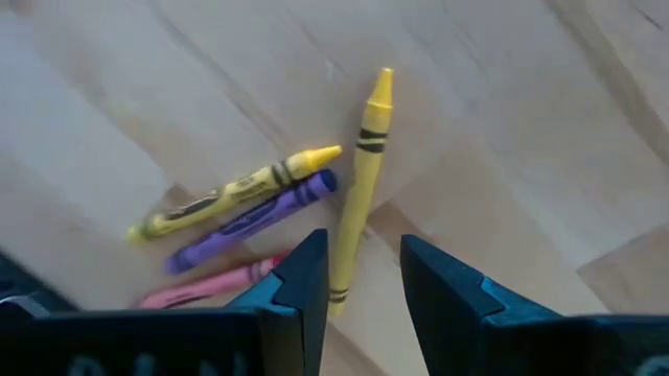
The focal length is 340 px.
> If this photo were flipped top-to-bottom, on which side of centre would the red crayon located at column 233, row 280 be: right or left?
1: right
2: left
2
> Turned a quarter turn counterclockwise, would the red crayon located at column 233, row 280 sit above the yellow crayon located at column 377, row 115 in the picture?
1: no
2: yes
1
